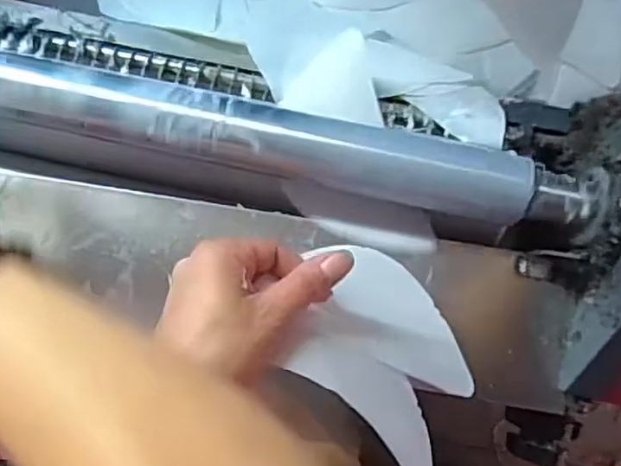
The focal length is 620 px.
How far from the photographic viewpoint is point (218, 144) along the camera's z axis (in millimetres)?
381

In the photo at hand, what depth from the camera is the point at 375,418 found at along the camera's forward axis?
348 millimetres

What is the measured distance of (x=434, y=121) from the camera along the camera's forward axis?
0.46 m

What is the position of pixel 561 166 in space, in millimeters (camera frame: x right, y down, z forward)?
(176, -47, 479)

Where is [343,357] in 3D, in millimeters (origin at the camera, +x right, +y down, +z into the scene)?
(17, 72, 363)

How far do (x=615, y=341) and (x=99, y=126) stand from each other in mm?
332

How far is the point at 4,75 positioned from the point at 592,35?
1.619 ft

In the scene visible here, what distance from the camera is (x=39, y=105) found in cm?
37.1

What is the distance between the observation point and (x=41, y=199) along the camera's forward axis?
41.2 centimetres

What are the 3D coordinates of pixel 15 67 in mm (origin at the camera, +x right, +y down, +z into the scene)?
(-186, -103, 373)

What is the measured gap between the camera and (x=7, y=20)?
44.8 cm

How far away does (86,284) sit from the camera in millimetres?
410

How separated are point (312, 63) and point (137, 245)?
0.574 feet

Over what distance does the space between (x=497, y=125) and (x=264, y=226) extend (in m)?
0.18

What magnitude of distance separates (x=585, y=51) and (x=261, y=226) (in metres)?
0.37

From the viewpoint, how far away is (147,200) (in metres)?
0.41

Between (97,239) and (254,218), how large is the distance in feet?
0.36

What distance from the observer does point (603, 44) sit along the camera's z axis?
0.60 m
